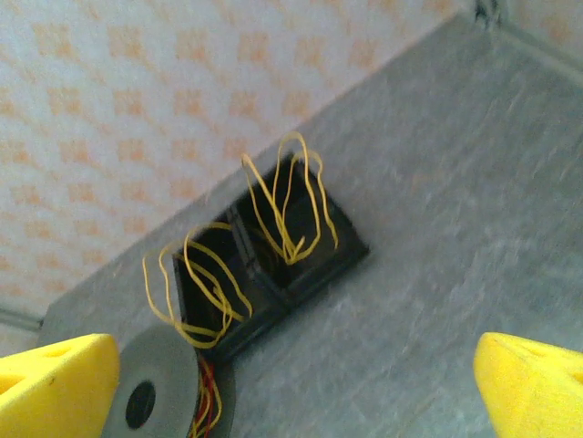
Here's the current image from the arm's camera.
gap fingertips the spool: 41.5cm.
